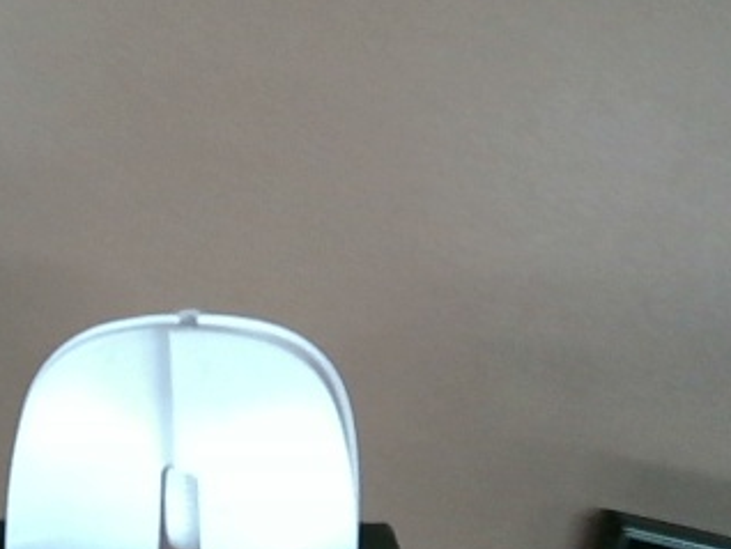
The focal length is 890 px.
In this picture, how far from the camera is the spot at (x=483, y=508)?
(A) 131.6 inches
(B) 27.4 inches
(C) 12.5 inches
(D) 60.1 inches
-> (C)
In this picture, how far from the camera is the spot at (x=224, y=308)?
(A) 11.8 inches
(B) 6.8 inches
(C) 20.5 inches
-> (A)
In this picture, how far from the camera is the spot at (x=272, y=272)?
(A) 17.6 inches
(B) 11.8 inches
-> (B)
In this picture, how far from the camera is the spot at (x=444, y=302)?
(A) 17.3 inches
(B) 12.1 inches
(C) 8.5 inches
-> (B)
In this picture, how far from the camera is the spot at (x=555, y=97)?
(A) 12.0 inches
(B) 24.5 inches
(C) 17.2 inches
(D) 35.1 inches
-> (A)
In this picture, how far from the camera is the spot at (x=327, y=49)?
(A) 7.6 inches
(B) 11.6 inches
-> (B)
